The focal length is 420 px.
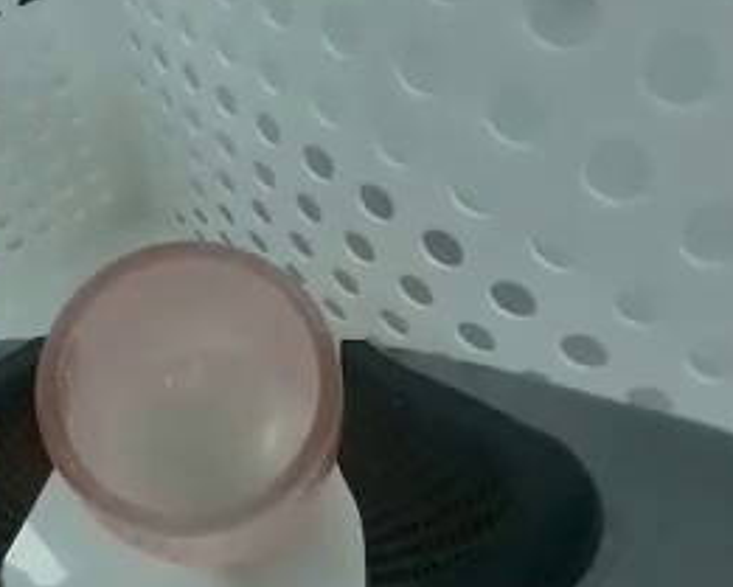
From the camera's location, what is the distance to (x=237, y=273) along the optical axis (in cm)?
8.9

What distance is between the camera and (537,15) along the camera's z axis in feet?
0.153

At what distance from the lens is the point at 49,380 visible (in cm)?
6.8

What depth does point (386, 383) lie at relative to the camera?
0.088 m

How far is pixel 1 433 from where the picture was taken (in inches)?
2.46
